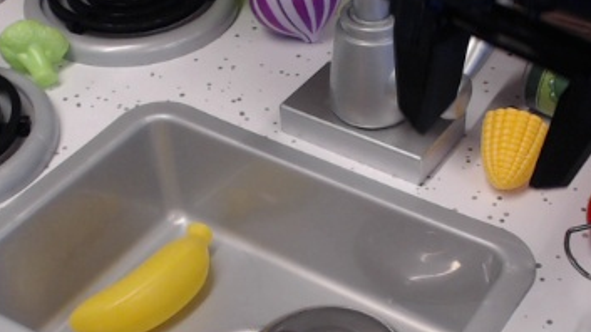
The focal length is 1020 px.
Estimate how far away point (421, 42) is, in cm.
32.4
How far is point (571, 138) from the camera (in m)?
0.315
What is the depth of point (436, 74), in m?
0.345
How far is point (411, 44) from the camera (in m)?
0.327
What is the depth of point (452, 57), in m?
0.352
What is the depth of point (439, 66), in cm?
34.4
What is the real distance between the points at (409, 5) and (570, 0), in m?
0.052
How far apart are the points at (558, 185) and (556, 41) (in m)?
0.047
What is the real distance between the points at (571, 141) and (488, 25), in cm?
4.5
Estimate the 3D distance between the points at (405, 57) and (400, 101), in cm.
1.8
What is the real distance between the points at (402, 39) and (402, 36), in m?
0.001
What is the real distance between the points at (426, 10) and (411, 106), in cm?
3.8
